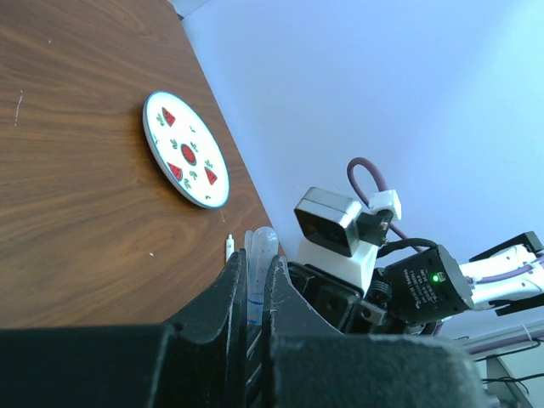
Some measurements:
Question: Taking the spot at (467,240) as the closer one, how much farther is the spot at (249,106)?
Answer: 11.3 centimeters

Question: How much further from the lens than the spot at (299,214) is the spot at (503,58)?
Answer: 45.1 centimeters

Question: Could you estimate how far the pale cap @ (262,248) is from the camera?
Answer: 13.7 centimeters

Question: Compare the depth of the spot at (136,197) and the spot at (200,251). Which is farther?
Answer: The spot at (200,251)

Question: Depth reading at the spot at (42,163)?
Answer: 30.5 centimeters

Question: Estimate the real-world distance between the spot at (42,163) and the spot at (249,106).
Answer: 61.2 centimeters

